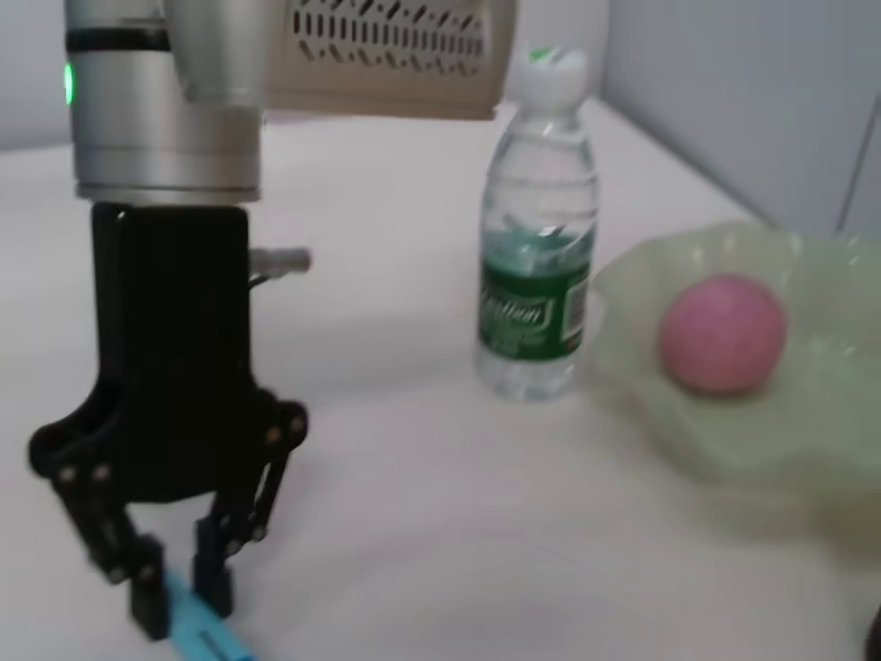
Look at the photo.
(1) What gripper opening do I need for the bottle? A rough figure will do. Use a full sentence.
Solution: The real width of the bottle is roughly 6cm.
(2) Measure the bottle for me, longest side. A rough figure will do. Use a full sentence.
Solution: Along its longest axis, the bottle measures 19cm.
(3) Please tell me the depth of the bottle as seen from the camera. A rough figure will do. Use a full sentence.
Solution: From the lens, the bottle is about 40cm away.
